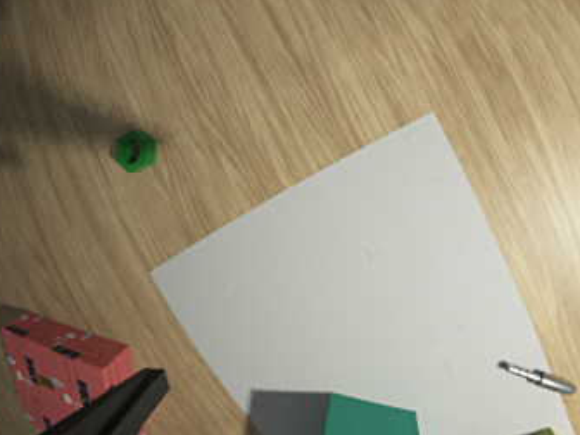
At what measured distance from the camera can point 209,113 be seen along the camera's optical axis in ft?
0.82

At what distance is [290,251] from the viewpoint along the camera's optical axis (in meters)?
0.26

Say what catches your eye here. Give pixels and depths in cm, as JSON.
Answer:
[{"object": "nut", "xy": [126, 151], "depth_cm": 26.2}, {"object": "plug", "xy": [544, 380], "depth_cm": 22.1}, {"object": "box", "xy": [63, 370], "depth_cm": 27.2}]

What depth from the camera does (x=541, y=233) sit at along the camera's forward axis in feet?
0.71

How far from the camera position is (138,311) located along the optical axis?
0.955 feet

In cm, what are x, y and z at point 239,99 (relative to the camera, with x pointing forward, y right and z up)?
(24.6, -3.5, 7.4)

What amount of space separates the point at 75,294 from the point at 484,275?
32.0 centimetres

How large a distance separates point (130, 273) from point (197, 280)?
59 mm

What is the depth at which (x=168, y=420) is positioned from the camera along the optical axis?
30.8 centimetres

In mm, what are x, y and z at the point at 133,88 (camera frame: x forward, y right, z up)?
(261, -115, 89)

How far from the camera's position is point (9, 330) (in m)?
0.28

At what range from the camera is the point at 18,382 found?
11.58 inches

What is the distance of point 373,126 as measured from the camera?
23.0 cm
